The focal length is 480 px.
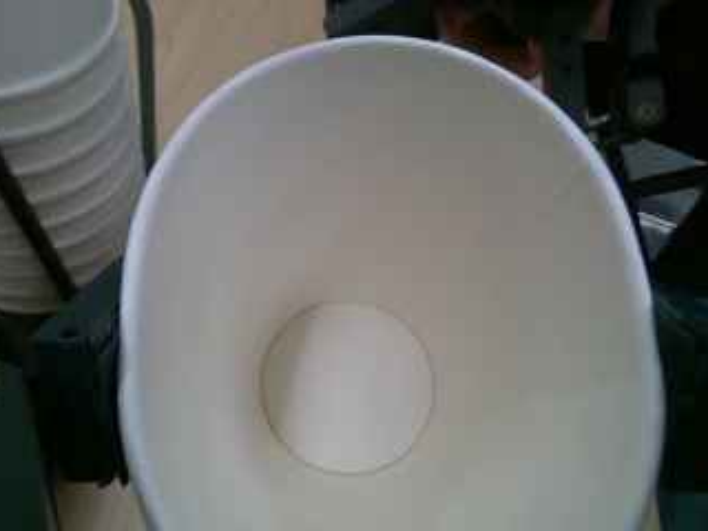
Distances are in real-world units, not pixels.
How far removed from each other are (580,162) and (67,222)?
16.3 centimetres

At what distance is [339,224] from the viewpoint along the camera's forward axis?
0.439ft

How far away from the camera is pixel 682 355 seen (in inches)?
2.84

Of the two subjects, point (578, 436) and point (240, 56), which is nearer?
point (578, 436)

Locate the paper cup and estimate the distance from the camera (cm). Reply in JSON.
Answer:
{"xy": [377, 321], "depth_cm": 16.5}

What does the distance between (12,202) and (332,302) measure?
0.107 m

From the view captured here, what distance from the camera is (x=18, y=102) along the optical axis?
124 millimetres

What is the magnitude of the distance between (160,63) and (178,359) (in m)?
0.324

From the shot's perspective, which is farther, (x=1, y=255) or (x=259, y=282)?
(x=1, y=255)

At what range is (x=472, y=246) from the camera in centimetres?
11.8

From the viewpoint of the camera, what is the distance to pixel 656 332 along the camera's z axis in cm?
7.8

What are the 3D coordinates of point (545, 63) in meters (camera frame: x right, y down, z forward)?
(0.065, -0.069, 0.170)

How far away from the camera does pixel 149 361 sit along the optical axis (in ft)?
0.237

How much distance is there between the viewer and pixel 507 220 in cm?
10.1

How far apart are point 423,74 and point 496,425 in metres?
0.074

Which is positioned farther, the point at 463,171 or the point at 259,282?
the point at 259,282

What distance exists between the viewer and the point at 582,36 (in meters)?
0.172

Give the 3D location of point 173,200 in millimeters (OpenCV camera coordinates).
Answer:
(-30, -11, 76)
